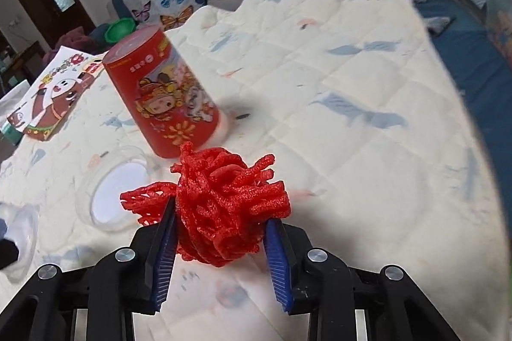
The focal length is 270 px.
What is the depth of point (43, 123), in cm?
47.5
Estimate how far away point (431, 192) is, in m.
0.136
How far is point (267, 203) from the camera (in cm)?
9.8
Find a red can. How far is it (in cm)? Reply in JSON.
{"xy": [164, 98], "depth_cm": 20.3}
